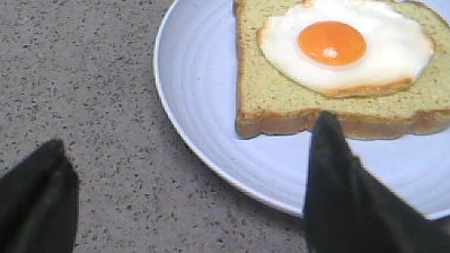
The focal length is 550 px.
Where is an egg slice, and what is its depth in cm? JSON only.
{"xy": [349, 44], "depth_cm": 34.2}
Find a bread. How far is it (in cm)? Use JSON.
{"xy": [275, 105], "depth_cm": 32.6}
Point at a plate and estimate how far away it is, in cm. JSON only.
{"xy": [446, 171], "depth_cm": 31.5}
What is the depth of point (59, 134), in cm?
34.1
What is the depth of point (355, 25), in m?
0.36
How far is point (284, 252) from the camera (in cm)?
29.0
